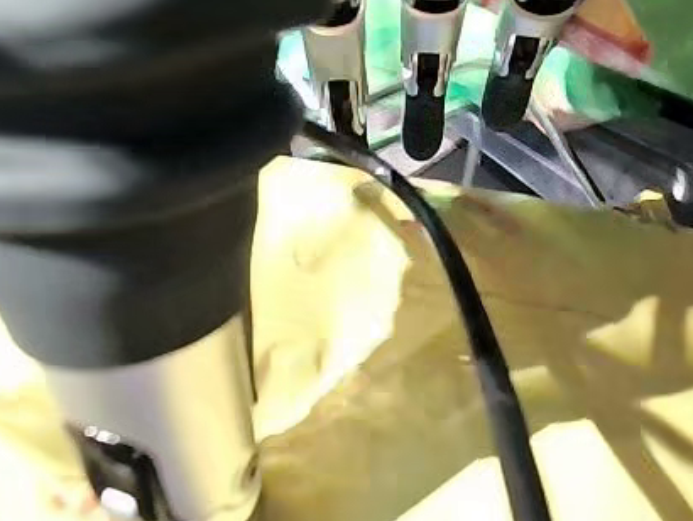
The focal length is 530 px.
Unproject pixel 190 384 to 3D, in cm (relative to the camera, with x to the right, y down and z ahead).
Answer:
(-2.3, 1.8, 7.9)

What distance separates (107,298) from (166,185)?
1.9cm

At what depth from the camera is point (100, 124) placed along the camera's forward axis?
50mm

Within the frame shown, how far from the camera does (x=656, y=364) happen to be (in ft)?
0.461

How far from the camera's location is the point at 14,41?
0.044 m

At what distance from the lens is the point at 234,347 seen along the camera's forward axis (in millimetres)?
83

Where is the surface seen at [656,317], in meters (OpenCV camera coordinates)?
(0.086, 0.016, 0.149)

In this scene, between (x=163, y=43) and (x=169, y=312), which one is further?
(x=169, y=312)

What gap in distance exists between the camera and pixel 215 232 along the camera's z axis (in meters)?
0.065

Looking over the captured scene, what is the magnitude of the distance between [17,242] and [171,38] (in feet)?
0.098

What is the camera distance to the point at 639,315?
0.149 meters

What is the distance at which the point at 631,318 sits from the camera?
148mm

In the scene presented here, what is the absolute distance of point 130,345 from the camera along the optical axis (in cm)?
6.9

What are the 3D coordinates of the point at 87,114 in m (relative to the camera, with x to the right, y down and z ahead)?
(-0.024, -0.013, 0.049)

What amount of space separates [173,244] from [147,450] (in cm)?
4.1

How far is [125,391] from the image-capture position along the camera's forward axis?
2.99 inches

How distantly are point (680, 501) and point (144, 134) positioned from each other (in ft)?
0.425

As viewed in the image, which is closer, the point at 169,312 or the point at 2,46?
the point at 2,46

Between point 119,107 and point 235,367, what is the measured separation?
4.9cm
